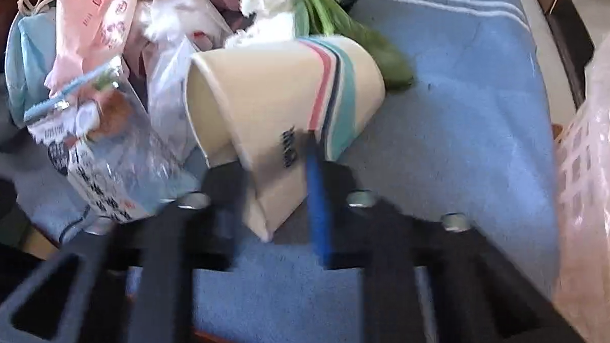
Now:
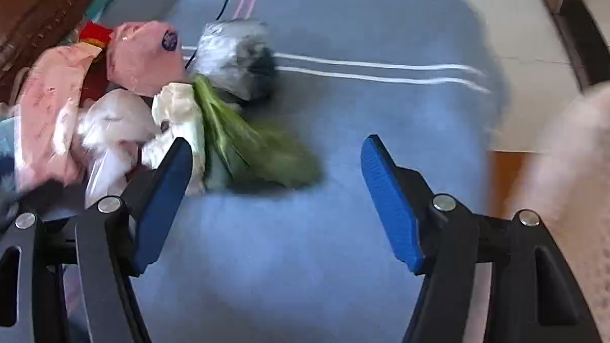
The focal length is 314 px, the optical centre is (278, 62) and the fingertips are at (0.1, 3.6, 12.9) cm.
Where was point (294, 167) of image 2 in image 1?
[395, 65]
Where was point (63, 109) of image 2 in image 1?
out of view
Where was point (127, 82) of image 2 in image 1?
out of view
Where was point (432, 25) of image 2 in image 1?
out of view
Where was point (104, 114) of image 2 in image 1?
[177, 2]
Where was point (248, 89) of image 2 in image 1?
out of view
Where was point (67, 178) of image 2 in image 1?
[122, 72]
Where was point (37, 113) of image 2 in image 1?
[83, 1]
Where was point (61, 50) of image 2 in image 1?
out of view
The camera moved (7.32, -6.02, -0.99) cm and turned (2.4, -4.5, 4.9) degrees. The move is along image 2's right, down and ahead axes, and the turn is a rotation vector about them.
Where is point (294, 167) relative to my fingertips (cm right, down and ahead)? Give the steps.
In image 1: (395, 65)
Lens distortion: small
With the camera's turn undone = (395, 65) rotated by (-2.4, 4.5, -4.9) degrees = (424, 67)
Disparity in x = 424 − 294 = 130 px
Pixels from centre = 424 − 278 = 146 px
Depth = (focal length × move right − pixels from centre × move ahead) ÷ disparity = (314 × 7.32 − 146 × (-0.99)) ÷ 130 = (2298.48 − (-144.54)) ÷ 130 = 2443.02 ÷ 130 = 18.8 cm
Right of the camera ≈ 0.9 cm
Down from the camera ≈ 6.6 cm
From the fingertips = (right, down, depth) − fingertips = (0.9, 6.6, 18.8) − (0.1, 3.6, 12.9) = (0.8, 3.0, 5.9) cm
Would closing now pinch that exact spot? no
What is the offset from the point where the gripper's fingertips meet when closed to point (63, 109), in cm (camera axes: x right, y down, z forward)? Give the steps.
In image 1: out of view, so can't triangulate
Depth ≈ 19.4 cm
Right of the camera ≈ -16.2 cm
Down from the camera ≈ 3.5 cm
From the fingertips = (right, down, depth) − fingertips = (-16.2, 3.5, 19.4) − (0.1, 3.6, 12.9) = (-16.3, -0.1, 6.5) cm
Would closing now pinch that exact spot? no
